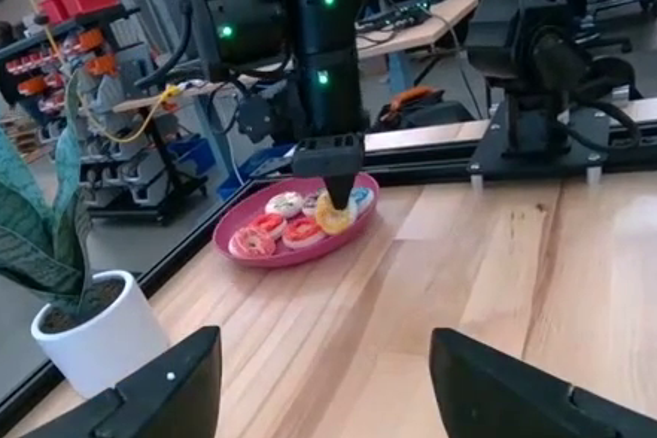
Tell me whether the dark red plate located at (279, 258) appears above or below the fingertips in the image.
above
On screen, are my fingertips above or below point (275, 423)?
above
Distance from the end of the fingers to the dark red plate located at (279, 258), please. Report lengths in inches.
15.1
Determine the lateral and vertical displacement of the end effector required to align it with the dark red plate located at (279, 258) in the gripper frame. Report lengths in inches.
0.7 left, 4.0 down
